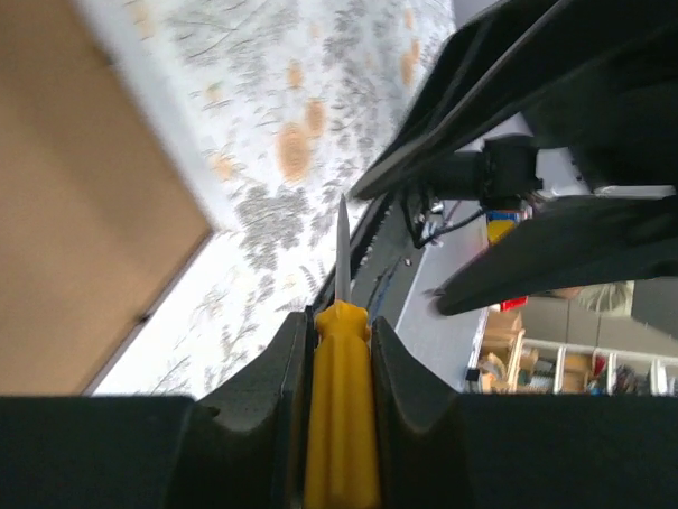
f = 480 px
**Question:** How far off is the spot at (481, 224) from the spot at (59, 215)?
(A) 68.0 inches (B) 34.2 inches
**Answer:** (B) 34.2 inches

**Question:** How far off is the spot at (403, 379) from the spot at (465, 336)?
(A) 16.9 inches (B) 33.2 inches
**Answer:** (B) 33.2 inches

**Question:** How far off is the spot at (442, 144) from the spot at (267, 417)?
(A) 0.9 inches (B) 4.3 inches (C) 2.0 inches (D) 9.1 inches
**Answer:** (B) 4.3 inches

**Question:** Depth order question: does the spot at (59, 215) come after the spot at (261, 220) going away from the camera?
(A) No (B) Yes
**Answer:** (A) No

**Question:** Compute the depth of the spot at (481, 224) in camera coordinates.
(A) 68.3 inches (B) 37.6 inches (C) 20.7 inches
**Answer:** (B) 37.6 inches

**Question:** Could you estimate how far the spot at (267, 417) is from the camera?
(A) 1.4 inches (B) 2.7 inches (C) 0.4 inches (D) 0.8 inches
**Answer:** (B) 2.7 inches

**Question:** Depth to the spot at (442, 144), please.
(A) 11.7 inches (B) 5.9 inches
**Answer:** (B) 5.9 inches

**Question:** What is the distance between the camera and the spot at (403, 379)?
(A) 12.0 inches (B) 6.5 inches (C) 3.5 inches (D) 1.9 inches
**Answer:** (C) 3.5 inches

